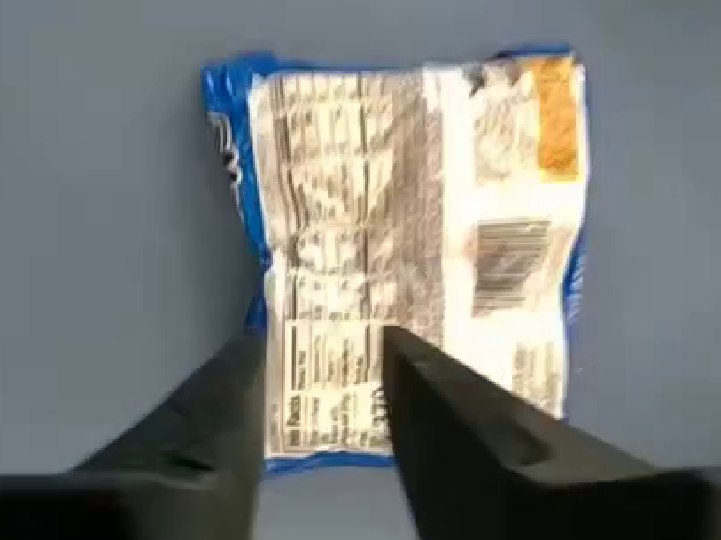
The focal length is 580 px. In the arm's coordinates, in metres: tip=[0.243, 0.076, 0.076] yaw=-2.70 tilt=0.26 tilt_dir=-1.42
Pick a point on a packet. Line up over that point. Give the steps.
Packet: pixel (410, 170)
Where the gripper would land: (301, 302)
Error right in the image ≈ 0.031 m
Error up in the image ≈ 0.038 m
Image right, in the arm's axes = (cos(yaw), sin(yaw)) = (cos(-2.70), sin(-2.70)) = (-0.904, -0.427)
Image up, in the arm's axes = (-sin(yaw), cos(yaw)) = (0.427, -0.904)
Move = error right × image right + error up × image up = 0.031 × (-0.904, -0.427) + 0.038 × (0.427, -0.904) = (-0.012, -0.048) m
Goal = tip + move = (0.243, 0.076) + (-0.012, -0.048) = (0.231, 0.028) m
Distance to move = √((-0.012)² + (-0.048)²) = 0.049 m
Lined up before moving (within 0.02 m)? 0.049 ≥ 0.02, so no
